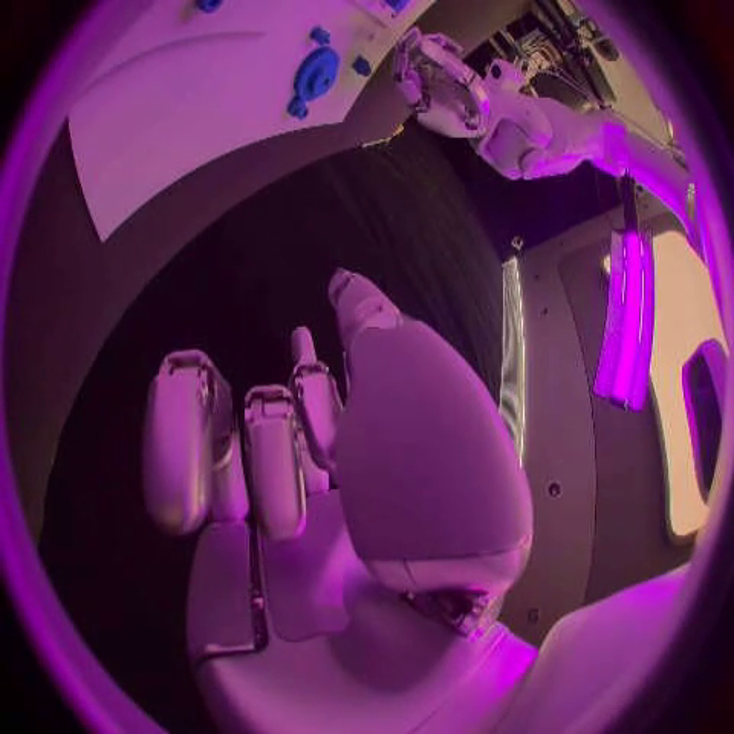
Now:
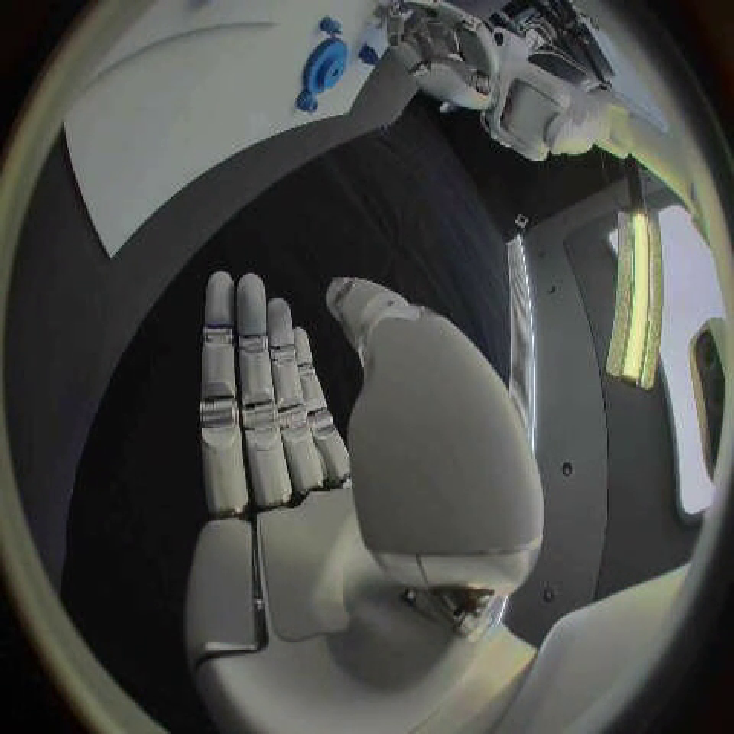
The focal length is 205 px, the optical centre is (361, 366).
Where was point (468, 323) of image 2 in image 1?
[459, 339]
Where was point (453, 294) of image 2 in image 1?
[445, 309]
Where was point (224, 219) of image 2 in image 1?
[216, 214]
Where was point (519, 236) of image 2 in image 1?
[514, 257]
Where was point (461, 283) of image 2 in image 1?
[453, 299]
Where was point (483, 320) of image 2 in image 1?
[475, 337]
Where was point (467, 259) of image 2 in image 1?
[461, 276]
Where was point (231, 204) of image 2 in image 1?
[224, 200]
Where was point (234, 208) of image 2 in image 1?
[227, 205]
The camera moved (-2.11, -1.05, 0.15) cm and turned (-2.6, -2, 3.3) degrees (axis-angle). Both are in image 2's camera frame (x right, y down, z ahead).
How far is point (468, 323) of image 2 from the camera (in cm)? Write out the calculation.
In image 1: (459, 339)
Lens distortion: too large to triangulate
Depth ≈ 111.3 cm
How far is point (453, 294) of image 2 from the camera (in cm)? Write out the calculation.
In image 1: (445, 309)
Lens distortion: too large to triangulate
Depth ≈ 106.7 cm
